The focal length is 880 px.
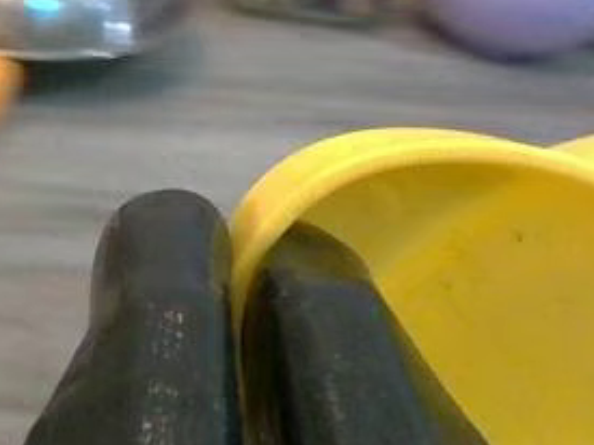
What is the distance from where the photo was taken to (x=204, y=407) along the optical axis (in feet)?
0.205

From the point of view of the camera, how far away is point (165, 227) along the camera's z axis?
86 mm

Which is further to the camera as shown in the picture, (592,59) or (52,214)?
(592,59)

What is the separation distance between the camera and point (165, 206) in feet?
0.301

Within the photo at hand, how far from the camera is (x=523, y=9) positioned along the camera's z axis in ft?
1.614

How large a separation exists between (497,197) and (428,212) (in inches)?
0.40

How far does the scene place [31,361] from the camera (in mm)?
250

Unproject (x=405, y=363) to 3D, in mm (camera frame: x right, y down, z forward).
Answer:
(8, 11, 70)

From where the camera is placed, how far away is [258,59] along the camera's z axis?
46.0 centimetres

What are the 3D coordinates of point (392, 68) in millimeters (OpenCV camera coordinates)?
(50, -84, 482)

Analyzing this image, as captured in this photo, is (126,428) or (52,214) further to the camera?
(52,214)

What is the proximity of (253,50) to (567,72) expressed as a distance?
0.185 metres

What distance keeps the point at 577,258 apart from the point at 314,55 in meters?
0.354

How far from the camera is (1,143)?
340mm

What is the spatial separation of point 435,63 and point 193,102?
0.522ft

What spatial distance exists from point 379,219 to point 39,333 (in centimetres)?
16.9

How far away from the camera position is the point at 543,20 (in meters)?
0.496

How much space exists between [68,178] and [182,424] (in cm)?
28.3

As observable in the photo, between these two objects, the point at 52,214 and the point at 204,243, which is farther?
the point at 52,214

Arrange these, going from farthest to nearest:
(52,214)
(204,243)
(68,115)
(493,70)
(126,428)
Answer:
(493,70) > (68,115) > (52,214) > (204,243) > (126,428)

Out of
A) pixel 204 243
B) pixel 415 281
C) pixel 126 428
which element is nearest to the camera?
pixel 126 428

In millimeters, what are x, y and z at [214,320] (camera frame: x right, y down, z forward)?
(-7, 8, 72)

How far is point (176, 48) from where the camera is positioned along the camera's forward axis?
451 millimetres
